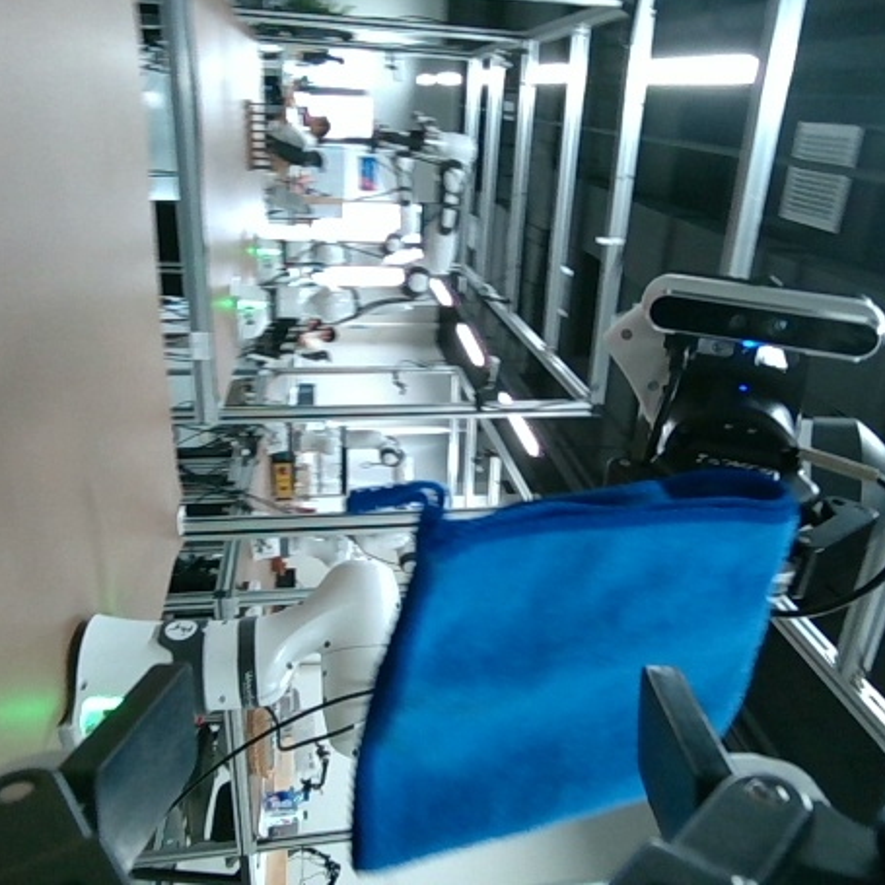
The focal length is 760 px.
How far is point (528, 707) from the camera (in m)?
0.250
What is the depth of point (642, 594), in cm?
25.2
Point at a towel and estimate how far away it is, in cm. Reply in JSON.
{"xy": [539, 603], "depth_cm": 24.3}
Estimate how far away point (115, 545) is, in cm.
107.9
